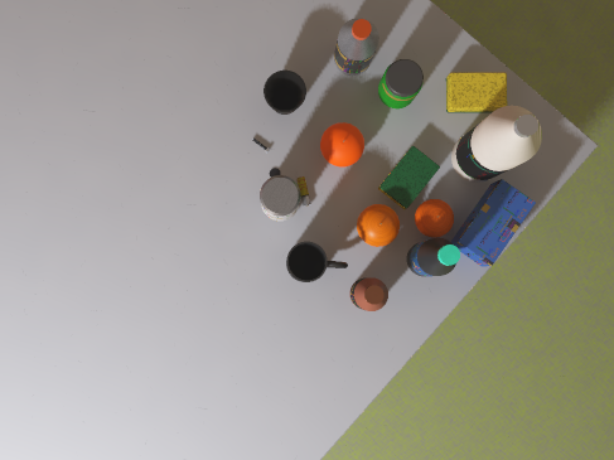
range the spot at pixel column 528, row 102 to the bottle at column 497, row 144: 1 foot
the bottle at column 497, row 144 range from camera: 4 feet
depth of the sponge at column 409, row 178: 5 feet
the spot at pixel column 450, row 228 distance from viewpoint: 5 feet
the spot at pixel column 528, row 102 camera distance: 5 feet
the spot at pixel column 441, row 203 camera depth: 5 feet
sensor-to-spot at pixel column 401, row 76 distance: 5 feet
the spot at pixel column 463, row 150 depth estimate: 5 feet
